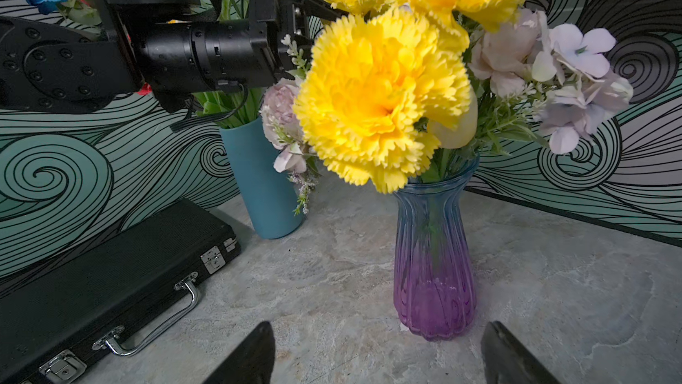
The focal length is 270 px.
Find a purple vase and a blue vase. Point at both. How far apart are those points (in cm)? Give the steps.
Purple vase: pixel (434, 281), depth ~ 30.2 cm
Blue vase: pixel (268, 193), depth ~ 50.6 cm
Gap across the image ~ 27.4 cm
Depth gap = 50.6 - 30.2 = 20.4 cm
Straight-line distance = sqrt(gap across the image**2 + depth gap**2) = sqrt(27.4**2 + 20.4**2) = 34.2 cm
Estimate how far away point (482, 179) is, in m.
0.607
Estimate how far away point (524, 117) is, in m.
0.189
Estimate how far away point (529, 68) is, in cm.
18.1
